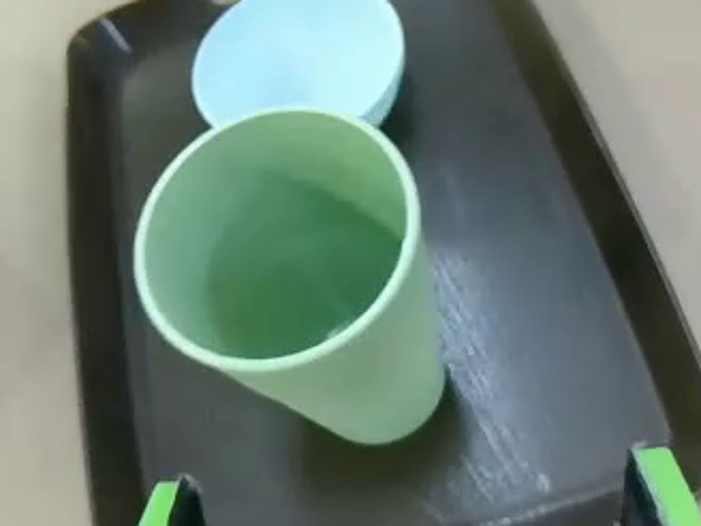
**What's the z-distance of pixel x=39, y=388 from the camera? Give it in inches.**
Maybe 16.3 inches.

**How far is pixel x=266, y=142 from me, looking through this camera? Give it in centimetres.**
The depth is 25.2 centimetres.

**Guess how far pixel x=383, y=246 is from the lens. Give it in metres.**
Somewhere near 0.302 metres.

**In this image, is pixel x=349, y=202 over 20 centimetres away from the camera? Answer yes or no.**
yes

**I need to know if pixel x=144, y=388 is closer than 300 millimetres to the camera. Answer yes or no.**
no

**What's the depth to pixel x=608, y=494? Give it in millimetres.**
It's 321 millimetres away.

